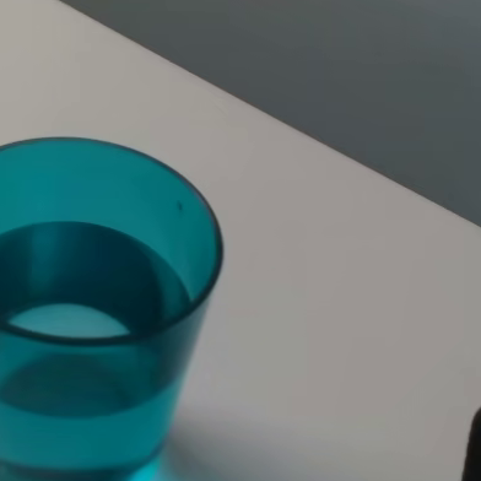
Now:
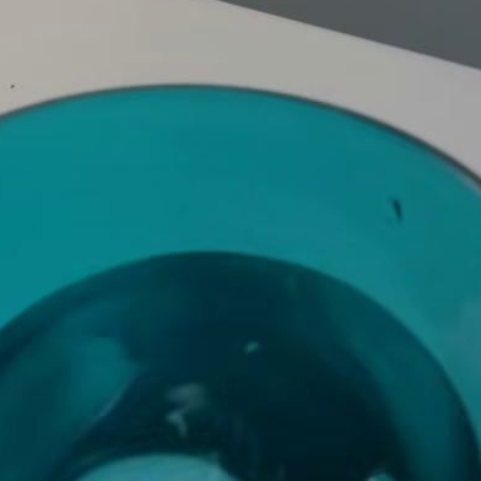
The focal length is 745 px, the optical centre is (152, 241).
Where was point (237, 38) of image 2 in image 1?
[118, 64]
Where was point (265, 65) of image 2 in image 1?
[135, 89]
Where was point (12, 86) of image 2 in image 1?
out of view
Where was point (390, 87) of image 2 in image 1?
[215, 121]
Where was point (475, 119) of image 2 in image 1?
[262, 152]
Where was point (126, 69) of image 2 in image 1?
[35, 71]
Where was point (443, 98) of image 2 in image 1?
[246, 135]
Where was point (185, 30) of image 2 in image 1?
[81, 49]
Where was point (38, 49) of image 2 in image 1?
out of view
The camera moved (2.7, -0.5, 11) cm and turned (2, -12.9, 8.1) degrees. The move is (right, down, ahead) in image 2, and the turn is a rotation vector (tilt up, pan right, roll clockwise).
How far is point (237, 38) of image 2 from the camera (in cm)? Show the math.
Same point in image 1: (118, 64)
Lens distortion: small
Corrected for the turn = (118, 64) rotated by (-2, 12.9, -8.1) degrees = (263, 84)
Parallax in y = 84 - 38 = 46 px
Pixels from centre = 84 - 241 = -157 px
Depth = (focal length * move down - pixels from centre * move ahead) / parallax = (745 * (-0.5) - (-157) * 11) / 46 = (-372.5 - (-1727)) / 46 = 1354.5 / 46 = 29.4 cm
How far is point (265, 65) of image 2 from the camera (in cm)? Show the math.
Same point in image 1: (135, 89)
Lens distortion: small
Corrected for the turn = (135, 89) rotated by (-2, 12.9, -8.1) degrees = (284, 106)
Parallax in y = 106 - 65 = 41 px
Pixels from centre = 106 - 241 = -135 px
Depth = (focal length * move down - pixels from centre * move ahead) / parallax = (745 * (-0.5) - (-135) * 11) / 41 = (-372.5 - (-1485)) / 41 = 1112.5 / 41 = 27.1 cm
